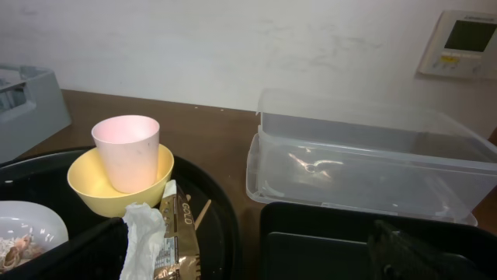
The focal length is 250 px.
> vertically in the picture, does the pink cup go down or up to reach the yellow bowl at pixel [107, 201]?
down
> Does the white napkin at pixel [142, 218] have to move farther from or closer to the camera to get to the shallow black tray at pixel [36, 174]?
farther
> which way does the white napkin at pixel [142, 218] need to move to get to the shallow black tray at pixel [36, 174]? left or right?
left
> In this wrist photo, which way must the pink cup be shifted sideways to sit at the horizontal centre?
right
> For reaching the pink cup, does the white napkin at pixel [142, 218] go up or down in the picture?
up
